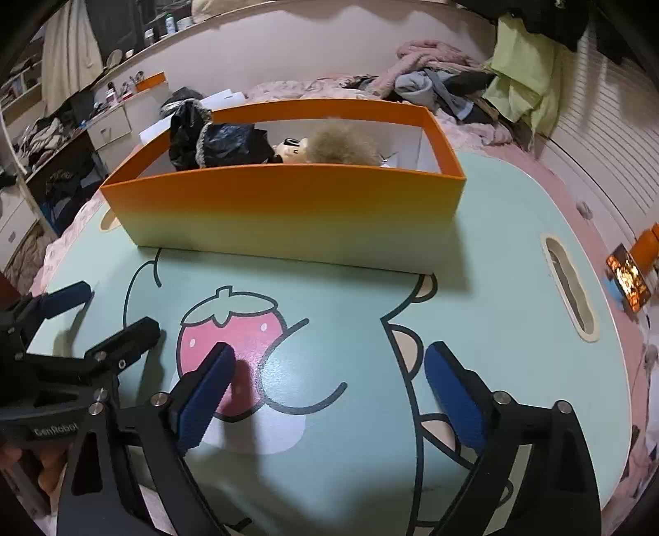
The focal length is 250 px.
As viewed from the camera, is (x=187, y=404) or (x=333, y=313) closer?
(x=187, y=404)

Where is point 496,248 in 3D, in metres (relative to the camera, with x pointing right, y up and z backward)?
(0.124, 0.020, -0.155)

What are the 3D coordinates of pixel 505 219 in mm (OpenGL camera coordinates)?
(152, 49, -175)

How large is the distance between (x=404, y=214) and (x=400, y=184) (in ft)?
0.055

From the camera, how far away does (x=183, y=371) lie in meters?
0.113

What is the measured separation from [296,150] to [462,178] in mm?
137

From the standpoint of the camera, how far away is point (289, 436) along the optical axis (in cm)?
9.5

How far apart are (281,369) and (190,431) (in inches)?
2.28

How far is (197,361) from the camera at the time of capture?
117mm

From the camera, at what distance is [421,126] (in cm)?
17.2

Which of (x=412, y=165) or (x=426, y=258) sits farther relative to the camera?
(x=412, y=165)

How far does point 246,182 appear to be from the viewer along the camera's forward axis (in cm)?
10.5

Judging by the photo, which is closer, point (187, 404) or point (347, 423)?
point (187, 404)

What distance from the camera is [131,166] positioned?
149mm

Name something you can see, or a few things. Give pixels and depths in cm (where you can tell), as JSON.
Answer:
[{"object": "black lace-trimmed shoe", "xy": [218, 140]}, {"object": "brown fluffy pom-pom", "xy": [342, 144], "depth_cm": 16.1}]

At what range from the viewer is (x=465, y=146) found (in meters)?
0.425

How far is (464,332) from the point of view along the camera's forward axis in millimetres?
120

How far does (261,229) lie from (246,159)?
6.6cm
